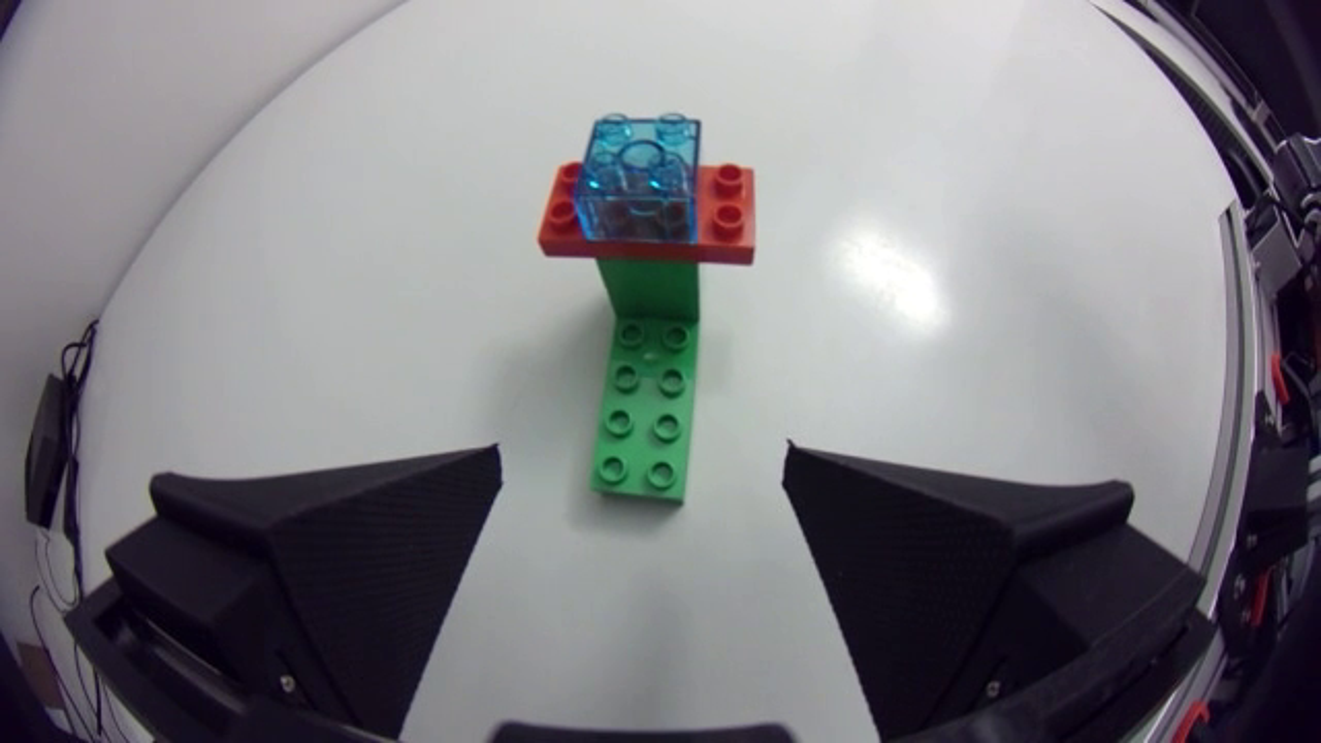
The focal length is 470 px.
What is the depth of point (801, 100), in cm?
24.1
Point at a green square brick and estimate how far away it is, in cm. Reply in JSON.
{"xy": [645, 426], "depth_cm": 15.7}
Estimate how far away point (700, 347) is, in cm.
18.6
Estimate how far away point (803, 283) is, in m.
0.192
